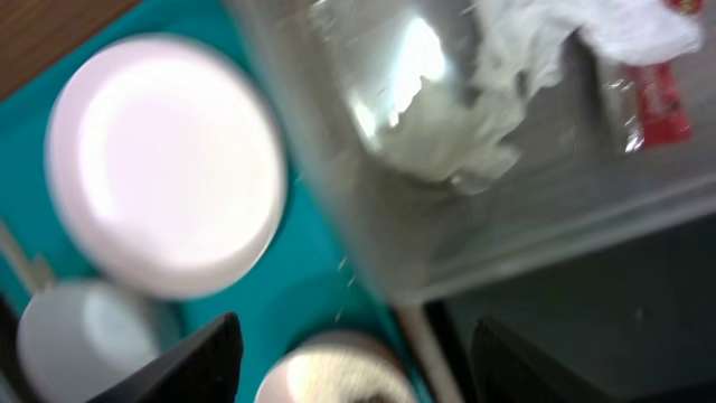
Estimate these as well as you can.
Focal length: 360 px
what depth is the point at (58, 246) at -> about 31.2 cm
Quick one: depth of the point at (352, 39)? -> about 23.7 cm
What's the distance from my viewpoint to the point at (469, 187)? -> about 24.4 cm
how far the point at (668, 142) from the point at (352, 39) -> about 20.1 cm
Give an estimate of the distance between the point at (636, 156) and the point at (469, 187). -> about 10.2 cm
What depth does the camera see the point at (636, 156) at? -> about 22.4 cm
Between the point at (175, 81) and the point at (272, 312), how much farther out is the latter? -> about 4.3 cm
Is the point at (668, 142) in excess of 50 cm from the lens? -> nope
